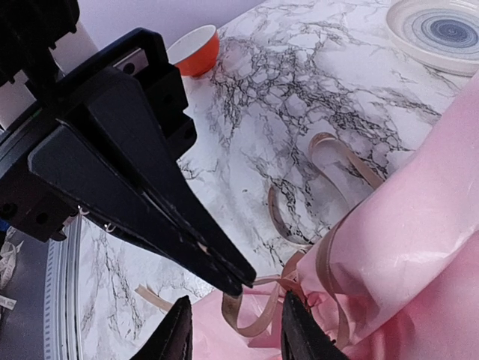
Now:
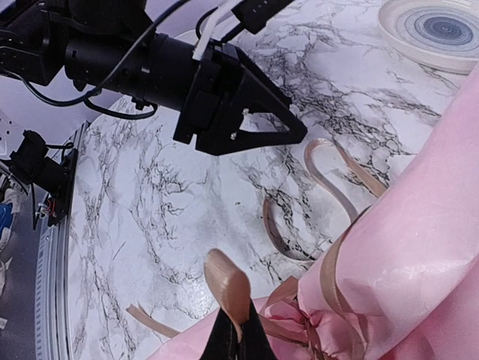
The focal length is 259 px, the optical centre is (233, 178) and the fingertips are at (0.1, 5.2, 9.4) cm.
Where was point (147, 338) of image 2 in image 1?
[154, 315]
